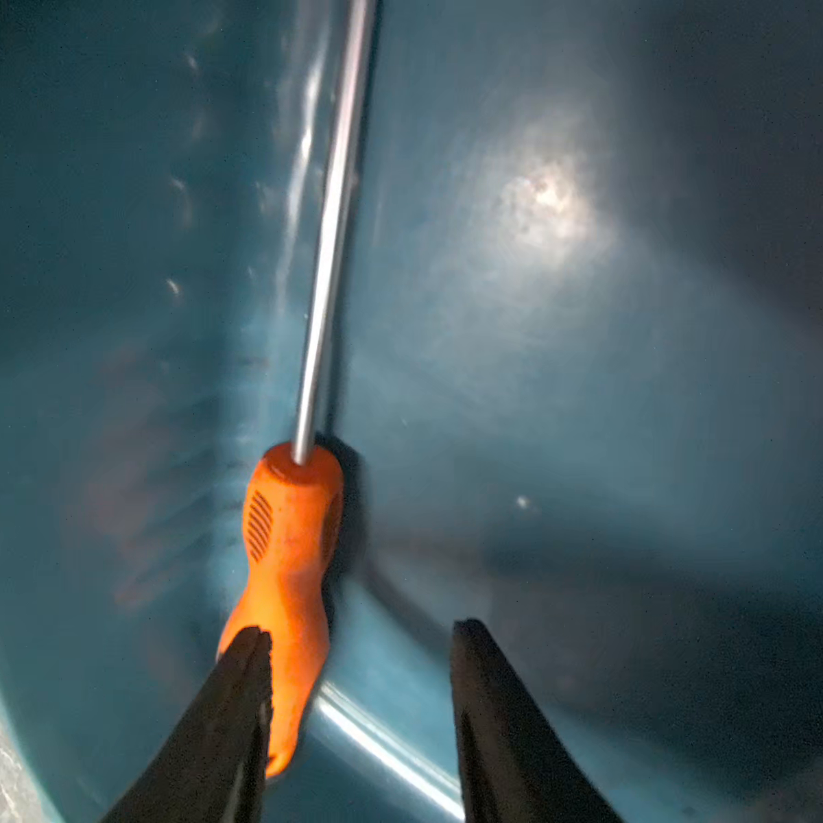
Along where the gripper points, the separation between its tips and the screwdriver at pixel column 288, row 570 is 0.6 inches.
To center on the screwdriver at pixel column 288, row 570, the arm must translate left.
